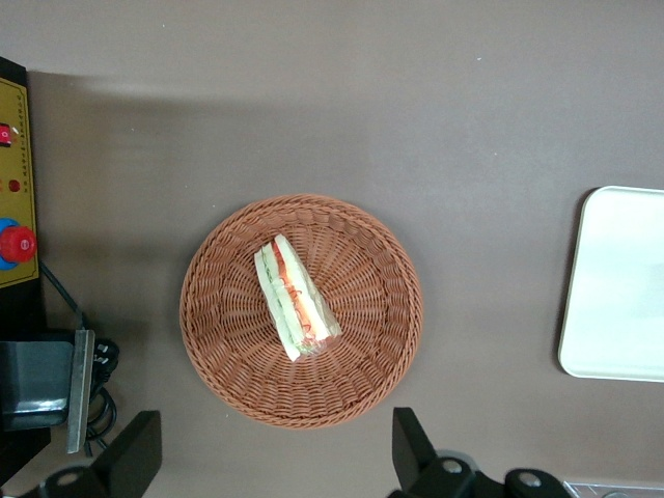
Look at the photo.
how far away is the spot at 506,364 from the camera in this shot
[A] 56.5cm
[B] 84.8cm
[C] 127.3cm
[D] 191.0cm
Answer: A
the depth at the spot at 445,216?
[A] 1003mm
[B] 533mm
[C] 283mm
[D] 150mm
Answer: B
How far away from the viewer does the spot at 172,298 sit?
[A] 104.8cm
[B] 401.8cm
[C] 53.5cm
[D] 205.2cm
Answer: C
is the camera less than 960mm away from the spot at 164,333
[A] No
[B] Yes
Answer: B
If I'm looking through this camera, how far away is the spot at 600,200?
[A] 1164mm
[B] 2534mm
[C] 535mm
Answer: C
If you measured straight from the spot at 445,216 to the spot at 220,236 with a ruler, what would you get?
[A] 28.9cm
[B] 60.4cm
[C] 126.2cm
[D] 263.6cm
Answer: A
